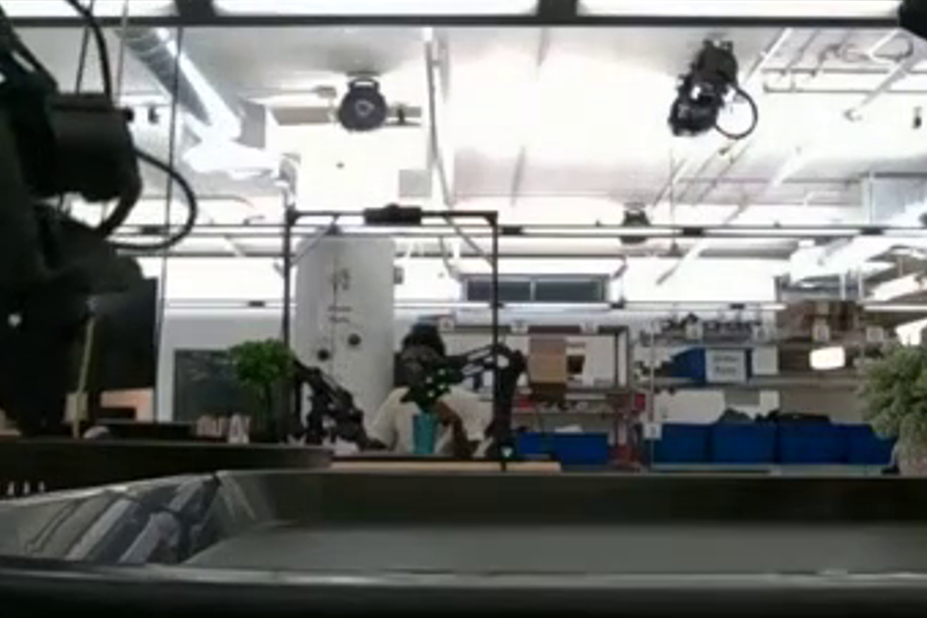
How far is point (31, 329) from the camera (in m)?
0.546
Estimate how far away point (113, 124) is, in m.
0.619
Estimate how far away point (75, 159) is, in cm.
59.6
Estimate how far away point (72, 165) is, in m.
0.596
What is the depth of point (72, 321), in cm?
57.3
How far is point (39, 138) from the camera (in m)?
0.585
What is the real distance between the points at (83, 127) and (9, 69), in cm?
5.9
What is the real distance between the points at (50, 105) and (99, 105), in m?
0.047
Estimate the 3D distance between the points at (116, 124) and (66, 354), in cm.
16.7
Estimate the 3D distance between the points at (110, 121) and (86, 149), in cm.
3.1
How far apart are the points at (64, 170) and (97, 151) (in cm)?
2.6
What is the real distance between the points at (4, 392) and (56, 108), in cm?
19.2
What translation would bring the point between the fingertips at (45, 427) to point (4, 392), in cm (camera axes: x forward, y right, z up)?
-0.9, -2.2, 2.4
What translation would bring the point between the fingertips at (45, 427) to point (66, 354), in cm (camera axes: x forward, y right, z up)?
-0.7, 1.8, 4.8
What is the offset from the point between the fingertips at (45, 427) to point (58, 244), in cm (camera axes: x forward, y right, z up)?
-0.2, 1.0, 11.9
